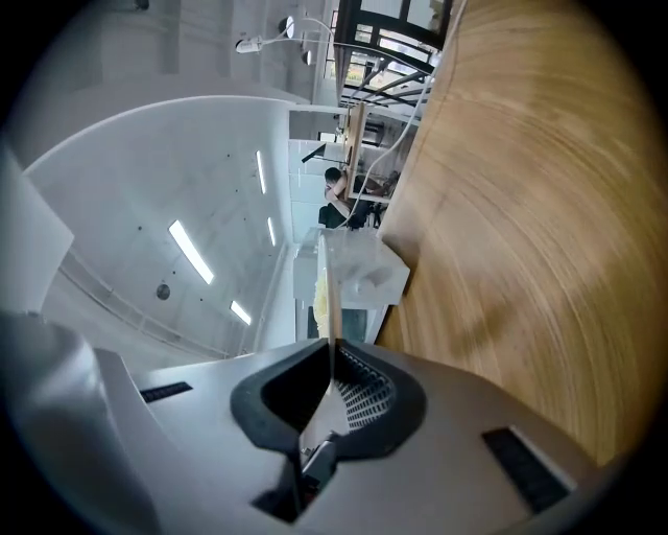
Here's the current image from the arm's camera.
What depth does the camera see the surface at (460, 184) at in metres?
0.19 m
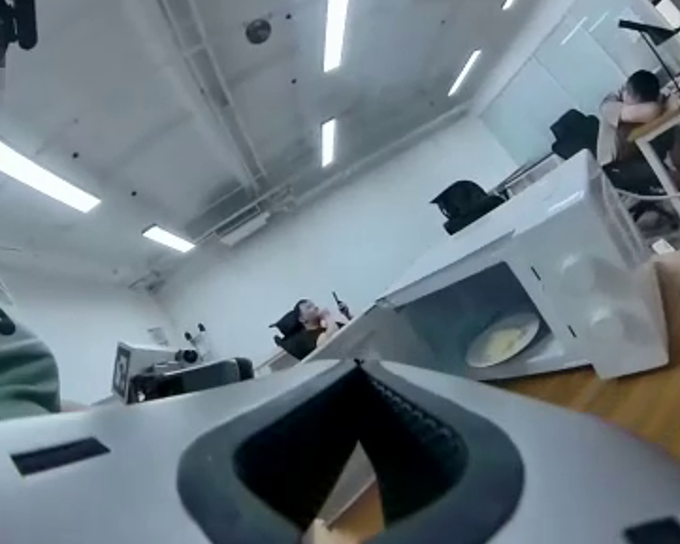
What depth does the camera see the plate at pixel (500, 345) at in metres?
0.47 m
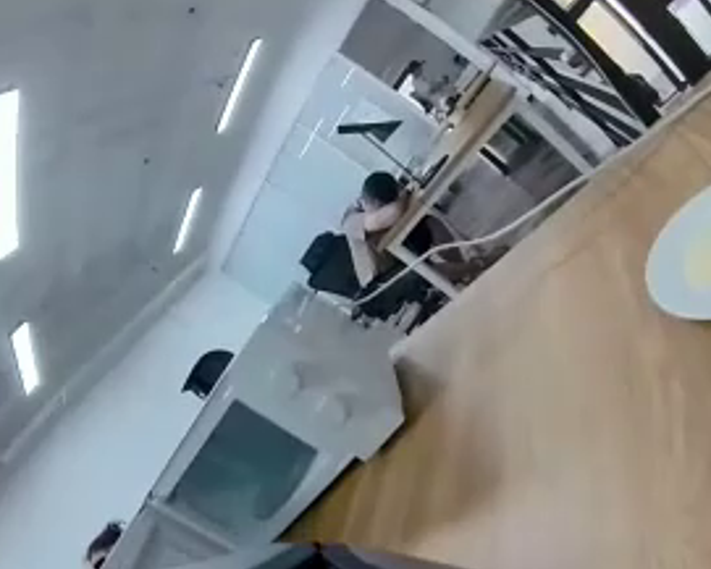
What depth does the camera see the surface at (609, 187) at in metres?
0.48 m
